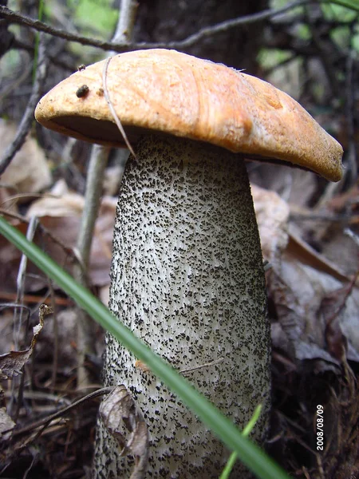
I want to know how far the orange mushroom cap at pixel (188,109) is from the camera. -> 17.8 cm
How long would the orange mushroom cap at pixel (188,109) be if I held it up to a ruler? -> 9.3 cm
